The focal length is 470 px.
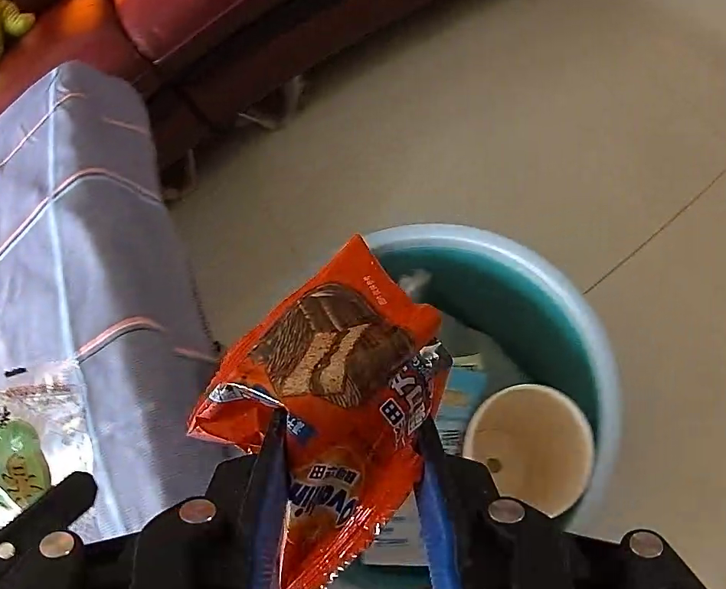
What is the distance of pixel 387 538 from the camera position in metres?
0.263

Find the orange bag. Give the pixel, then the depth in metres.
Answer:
(342,395), 0.108 metres

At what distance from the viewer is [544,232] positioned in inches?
28.26

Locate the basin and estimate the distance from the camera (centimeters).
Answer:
(587,334), 23.2 centimeters

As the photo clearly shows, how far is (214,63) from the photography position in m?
0.720

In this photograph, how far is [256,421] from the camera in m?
0.118

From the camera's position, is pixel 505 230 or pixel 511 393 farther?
pixel 505 230

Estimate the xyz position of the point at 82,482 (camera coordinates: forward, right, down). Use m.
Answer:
(0.142, -0.103, 0.069)

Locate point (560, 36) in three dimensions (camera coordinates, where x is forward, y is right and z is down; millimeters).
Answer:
(855, 434, -567)

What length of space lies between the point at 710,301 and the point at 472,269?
1.854ft

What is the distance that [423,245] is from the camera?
11.45 inches

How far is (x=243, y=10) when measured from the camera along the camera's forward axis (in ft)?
2.130

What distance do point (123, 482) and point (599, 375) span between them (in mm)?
261

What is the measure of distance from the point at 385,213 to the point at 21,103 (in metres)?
0.601

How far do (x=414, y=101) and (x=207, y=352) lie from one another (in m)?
0.733

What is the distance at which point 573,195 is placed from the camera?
725mm

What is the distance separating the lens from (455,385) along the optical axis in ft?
0.937

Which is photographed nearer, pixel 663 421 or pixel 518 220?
pixel 663 421

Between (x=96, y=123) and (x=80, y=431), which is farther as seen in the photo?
(x=96, y=123)
